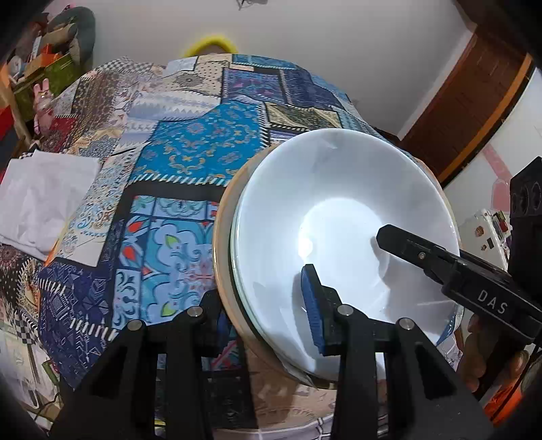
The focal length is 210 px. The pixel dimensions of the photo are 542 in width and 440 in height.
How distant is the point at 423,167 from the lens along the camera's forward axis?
0.442 m

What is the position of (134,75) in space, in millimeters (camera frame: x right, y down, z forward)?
(-514, -535, 512)

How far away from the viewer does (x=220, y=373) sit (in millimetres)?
141

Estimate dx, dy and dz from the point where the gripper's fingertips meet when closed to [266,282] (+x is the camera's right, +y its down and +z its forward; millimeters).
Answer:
(-2, -4, -34)

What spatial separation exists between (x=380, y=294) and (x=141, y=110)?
0.559 metres

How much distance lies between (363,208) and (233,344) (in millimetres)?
162

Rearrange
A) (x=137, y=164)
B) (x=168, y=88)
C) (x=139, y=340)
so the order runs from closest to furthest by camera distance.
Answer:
1. (x=139, y=340)
2. (x=137, y=164)
3. (x=168, y=88)

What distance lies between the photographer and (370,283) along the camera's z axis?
13.4 cm

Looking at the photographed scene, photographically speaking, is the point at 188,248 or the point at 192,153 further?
the point at 192,153

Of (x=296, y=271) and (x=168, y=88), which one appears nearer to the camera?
(x=296, y=271)

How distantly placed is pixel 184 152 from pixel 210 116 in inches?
4.39

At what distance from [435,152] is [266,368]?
2292 mm

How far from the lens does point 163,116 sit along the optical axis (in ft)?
1.344

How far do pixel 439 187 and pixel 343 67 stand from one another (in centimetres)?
142.0

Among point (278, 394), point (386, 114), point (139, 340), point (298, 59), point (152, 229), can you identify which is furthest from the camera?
point (386, 114)

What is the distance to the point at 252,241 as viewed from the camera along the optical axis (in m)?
0.097

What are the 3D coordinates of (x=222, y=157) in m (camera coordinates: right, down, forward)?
(-0.075, -0.093, 0.302)

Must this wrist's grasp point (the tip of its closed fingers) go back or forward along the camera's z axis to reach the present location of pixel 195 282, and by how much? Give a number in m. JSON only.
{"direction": "forward", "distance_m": 0.062}

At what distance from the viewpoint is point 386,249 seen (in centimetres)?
13.2

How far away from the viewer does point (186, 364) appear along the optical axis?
4.8 cm

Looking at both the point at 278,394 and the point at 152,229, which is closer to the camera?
the point at 278,394

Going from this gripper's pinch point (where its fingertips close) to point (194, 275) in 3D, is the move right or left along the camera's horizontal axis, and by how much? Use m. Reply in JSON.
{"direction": "left", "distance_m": 0.078}

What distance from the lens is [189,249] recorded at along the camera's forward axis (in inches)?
8.27

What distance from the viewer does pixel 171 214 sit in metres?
0.224

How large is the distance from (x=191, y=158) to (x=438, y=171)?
2186 millimetres

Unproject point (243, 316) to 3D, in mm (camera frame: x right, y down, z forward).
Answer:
(-12, 42, 80)

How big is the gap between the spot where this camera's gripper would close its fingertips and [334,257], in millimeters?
44
